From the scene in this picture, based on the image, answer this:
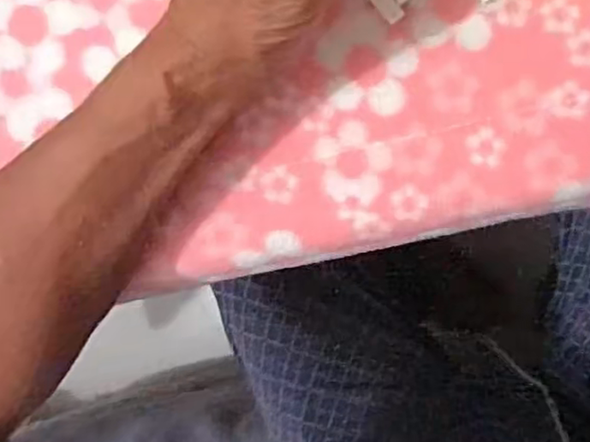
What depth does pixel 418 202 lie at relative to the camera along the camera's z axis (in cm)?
26.6

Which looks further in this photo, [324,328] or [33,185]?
[324,328]

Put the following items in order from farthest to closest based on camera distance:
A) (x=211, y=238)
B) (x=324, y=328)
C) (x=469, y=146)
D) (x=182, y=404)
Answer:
(x=182, y=404) > (x=324, y=328) > (x=211, y=238) > (x=469, y=146)

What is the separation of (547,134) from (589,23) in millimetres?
49

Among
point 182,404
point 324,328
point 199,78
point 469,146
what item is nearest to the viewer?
point 199,78

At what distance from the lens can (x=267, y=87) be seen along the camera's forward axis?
27.9 centimetres

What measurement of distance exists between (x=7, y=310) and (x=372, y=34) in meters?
0.177

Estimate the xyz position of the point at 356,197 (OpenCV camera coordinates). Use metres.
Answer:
(0.028, -0.010, 0.273)

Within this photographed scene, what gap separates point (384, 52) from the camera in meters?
0.266

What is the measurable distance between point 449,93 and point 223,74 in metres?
0.095

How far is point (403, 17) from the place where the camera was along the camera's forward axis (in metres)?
0.262

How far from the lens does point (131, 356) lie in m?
1.057

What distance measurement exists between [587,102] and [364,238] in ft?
0.369

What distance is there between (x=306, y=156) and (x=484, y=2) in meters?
0.099

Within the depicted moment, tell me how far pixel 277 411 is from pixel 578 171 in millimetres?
364

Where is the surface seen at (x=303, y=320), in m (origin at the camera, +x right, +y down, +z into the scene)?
(0.010, 0.081, 0.524)

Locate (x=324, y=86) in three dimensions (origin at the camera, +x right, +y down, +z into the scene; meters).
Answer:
(0.014, -0.058, 0.275)

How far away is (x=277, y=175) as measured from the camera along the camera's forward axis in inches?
11.13

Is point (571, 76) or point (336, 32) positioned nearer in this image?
point (571, 76)

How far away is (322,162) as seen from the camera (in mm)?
276

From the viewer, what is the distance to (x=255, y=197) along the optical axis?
28.5 cm

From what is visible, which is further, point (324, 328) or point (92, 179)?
point (324, 328)

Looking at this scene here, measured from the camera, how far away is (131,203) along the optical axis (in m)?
0.258
